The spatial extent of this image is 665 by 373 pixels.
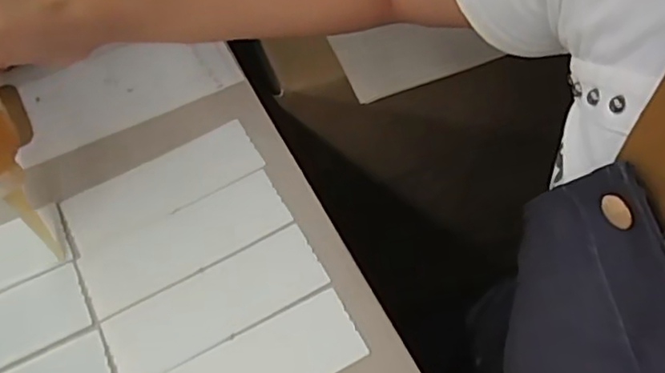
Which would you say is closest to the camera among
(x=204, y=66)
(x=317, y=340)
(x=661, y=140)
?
(x=661, y=140)

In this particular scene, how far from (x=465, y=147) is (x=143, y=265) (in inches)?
16.99

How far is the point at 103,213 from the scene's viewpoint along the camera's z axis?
43.5 cm

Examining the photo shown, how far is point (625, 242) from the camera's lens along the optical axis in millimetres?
229

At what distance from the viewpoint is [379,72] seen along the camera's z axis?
0.52 meters

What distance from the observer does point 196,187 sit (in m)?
0.45

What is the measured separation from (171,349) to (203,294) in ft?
0.14

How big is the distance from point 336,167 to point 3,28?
0.36m

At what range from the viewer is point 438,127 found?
0.66 meters

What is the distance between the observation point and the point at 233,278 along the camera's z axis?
16.22 inches

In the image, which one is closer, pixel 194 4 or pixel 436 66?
pixel 194 4

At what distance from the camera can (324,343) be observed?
388 millimetres

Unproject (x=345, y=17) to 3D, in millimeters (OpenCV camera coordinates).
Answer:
(10, -126, 446)

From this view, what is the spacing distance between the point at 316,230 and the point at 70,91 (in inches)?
9.70

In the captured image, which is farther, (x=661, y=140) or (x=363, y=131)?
(x=363, y=131)

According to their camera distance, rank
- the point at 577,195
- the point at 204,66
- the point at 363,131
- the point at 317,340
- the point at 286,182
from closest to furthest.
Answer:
1. the point at 577,195
2. the point at 317,340
3. the point at 286,182
4. the point at 204,66
5. the point at 363,131

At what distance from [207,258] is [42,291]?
11.3 cm

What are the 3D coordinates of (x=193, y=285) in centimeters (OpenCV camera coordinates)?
(-9.5, 6.8, 41.0)

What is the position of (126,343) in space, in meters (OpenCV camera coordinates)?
(-0.135, 0.103, 0.390)

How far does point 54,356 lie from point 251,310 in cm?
13.0

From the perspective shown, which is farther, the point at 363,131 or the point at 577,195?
the point at 363,131

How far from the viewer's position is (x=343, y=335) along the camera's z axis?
1.277ft

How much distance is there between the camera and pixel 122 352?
0.39 meters
